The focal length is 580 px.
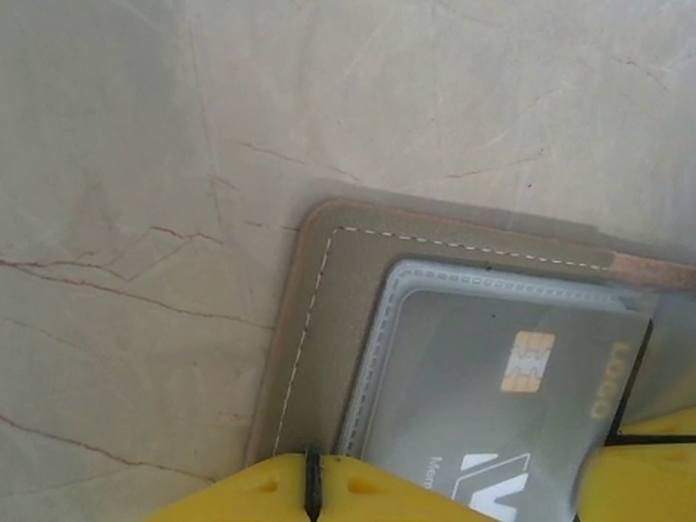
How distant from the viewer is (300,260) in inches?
3.28

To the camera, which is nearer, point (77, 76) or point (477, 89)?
point (77, 76)

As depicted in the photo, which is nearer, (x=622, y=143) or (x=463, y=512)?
(x=463, y=512)

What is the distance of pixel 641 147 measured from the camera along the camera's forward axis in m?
0.107

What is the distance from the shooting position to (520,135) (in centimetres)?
9.4

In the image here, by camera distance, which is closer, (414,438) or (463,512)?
(463,512)

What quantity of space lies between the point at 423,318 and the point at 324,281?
1.8cm

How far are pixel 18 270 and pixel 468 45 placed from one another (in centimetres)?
6.7

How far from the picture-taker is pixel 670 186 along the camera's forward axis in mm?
114

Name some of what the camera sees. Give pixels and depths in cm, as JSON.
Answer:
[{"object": "black card", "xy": [483, 393], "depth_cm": 10.2}]

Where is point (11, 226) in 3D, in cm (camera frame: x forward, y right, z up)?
(6.5, -3.9, 0.4)

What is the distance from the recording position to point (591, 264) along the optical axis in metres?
0.108

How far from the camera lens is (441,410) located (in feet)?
0.327

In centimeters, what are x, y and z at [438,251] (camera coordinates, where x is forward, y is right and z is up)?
(9.2, 1.4, 0.1)

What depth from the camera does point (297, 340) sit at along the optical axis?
0.086 m

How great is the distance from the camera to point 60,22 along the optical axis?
61 mm
